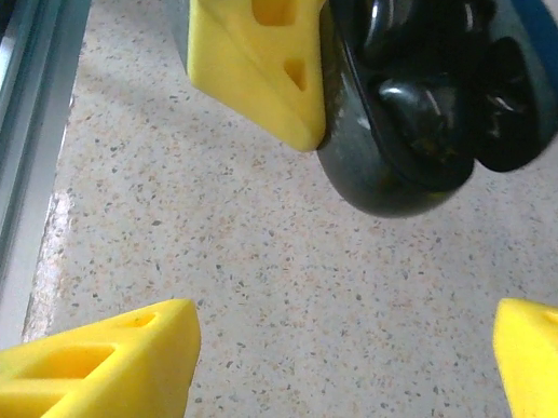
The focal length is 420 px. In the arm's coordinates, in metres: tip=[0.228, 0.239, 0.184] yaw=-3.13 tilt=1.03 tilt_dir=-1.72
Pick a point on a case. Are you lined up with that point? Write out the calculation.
Case: pixel (386, 175)
Where the gripper would land, going straight down: (268, 380)
Offset right in the image ≈ -0.002 m
Offset up in the image ≈ 0.016 m
Image right, in the arm's axes = (cos(yaw), sin(yaw)) = (cos(-3.13), sin(-3.13)) = (-1.000, -0.012)
Image up, in the arm's axes = (-sin(yaw), cos(yaw)) = (0.012, -1.000)
Move = offset right · image right + offset up · image up = -0.002 · (-1.000, -0.012) + 0.016 · (0.012, -1.000) = (0.002, -0.016) m
New position = tip + move = (0.228, 0.239) + (0.002, -0.016) = (0.230, 0.223) m
Length of the move = √(0.002² + (-0.016)²) = 0.016 m
Lined up (within 0.02 m)? 0.016 < 0.02, so yes
